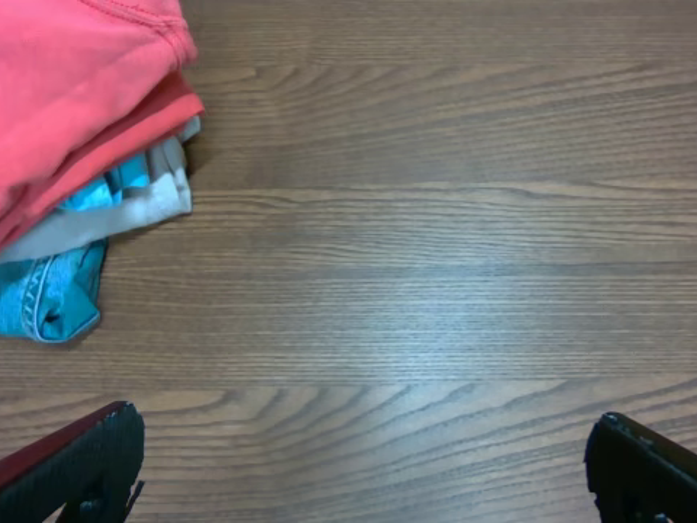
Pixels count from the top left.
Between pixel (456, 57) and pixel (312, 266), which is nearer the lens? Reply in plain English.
It looks like pixel (312, 266) is nearer.
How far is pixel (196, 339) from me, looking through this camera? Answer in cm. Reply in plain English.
35.9 cm, roughly.
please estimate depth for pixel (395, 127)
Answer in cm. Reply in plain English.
It's roughly 41.0 cm from the lens.
